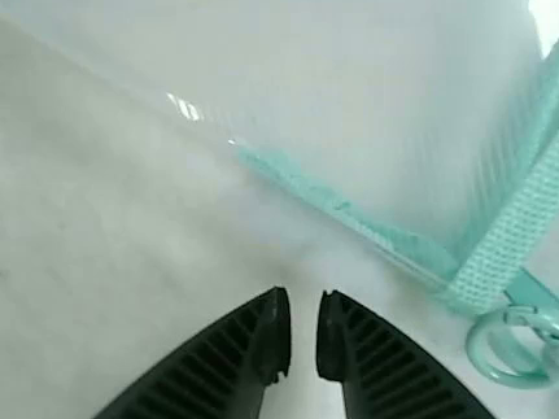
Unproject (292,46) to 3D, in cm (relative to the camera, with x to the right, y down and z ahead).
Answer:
(0.4, -4.5, 16.5)

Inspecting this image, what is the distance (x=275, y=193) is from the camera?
163 mm

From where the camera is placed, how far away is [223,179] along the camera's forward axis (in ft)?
0.531

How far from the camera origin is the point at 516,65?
16.6cm

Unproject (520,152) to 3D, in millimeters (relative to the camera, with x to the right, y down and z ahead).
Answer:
(68, -16, 161)

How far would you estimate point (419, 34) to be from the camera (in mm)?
167

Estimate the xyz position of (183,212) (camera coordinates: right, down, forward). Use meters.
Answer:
(-0.026, 0.001, 0.160)

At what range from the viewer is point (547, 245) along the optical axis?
16.2 centimetres

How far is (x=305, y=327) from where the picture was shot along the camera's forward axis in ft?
0.512

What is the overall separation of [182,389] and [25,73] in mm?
106

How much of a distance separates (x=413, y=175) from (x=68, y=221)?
0.309 ft

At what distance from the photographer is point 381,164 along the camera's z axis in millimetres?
165

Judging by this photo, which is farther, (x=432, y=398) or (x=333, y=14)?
(x=333, y=14)

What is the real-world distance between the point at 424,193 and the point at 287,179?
0.040m

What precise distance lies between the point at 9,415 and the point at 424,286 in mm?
112

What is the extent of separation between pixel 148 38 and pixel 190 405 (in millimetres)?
106

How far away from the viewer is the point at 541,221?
145 millimetres

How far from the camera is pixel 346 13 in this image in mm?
166

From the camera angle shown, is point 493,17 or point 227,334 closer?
point 227,334
